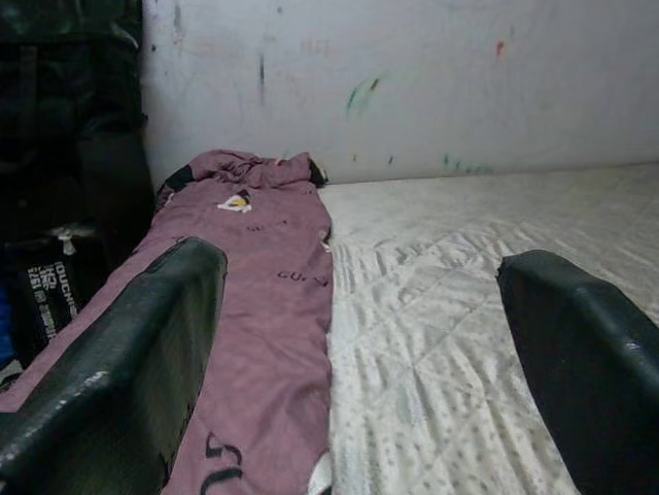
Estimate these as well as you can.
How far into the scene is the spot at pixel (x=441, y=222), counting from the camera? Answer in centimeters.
Approx. 98.0 centimeters
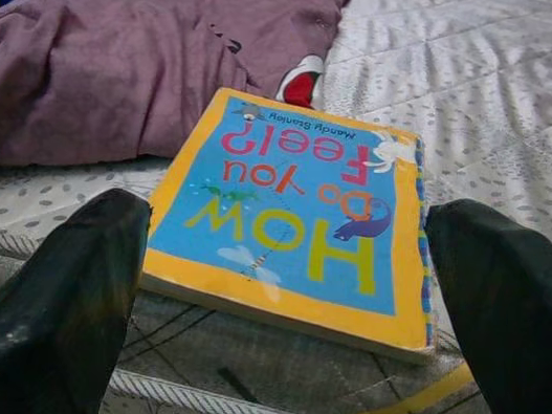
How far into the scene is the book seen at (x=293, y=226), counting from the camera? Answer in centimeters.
Approx. 24.9 centimeters
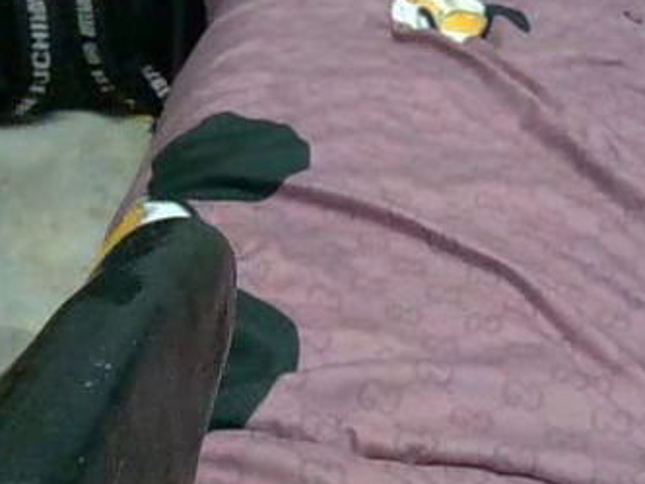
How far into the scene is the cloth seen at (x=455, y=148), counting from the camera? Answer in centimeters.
Approx. 46.1 centimeters
